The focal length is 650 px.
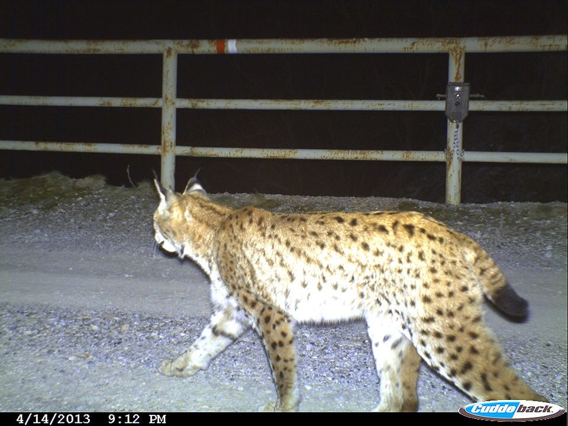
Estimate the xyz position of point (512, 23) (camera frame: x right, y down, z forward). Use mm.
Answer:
(5269, -4369, 14914)

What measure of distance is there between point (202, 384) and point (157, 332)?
2.44 feet

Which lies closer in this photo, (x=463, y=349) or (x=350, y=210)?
(x=463, y=349)

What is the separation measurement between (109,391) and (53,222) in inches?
162

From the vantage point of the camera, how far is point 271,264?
3.69 meters

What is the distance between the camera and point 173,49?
796 centimetres

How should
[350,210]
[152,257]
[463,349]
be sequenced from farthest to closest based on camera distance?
[350,210] > [152,257] > [463,349]

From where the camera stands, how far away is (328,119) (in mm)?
15570

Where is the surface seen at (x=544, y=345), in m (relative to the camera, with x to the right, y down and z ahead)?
(1.65, 0.84, 4.11)

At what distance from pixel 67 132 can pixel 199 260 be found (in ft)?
41.3

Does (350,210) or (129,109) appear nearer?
(350,210)

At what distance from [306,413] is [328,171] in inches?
487

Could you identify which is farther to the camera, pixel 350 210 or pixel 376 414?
pixel 350 210

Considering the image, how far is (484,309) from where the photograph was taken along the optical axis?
10.4 feet

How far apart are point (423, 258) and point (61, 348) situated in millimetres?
2266

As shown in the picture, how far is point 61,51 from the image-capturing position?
8156mm

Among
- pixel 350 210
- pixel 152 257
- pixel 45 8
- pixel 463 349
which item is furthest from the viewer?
pixel 45 8

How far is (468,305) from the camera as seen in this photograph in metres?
3.09

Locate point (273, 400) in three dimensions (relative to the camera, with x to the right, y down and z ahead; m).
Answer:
(-0.06, 1.01, 3.48)

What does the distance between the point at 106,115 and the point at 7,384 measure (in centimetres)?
1394

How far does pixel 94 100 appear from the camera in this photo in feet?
26.3

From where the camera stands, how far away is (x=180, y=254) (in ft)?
13.7

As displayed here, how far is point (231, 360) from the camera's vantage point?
3.98 metres
